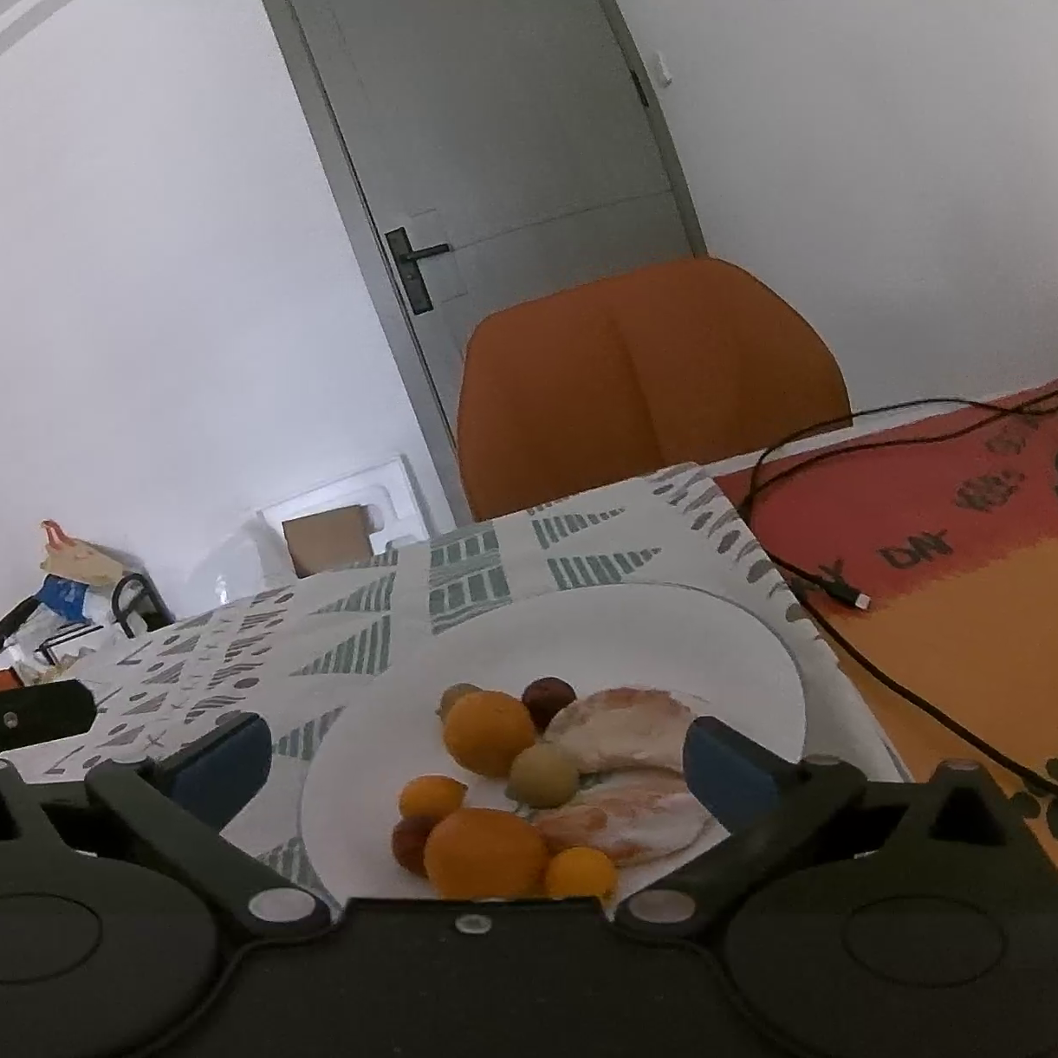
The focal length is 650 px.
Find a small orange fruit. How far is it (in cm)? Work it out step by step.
Pixel: (490, 729)
Opposite edges: (459, 765), (516, 698)
Span in the image = √((516 - 459)² + (765 - 698)²) = 88 px
Real span ≈ 3.8 cm
Depth = focal length × real span / span in the image = 650 × 3.8 / 88 = 28.1 cm
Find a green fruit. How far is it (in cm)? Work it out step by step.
Pixel: (543, 780)
Opposite edges: (509, 776), (579, 776)
Span in the image = 579 - 509 = 70 px
Real span ≈ 2.8 cm
Depth = focal length × real span / span in the image = 650 × 2.8 / 70 = 26.0 cm
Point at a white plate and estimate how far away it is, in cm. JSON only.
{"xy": [688, 643], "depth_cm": 27.8}
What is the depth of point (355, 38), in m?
1.260
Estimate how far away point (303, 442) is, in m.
1.736
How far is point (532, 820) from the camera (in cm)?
23.7
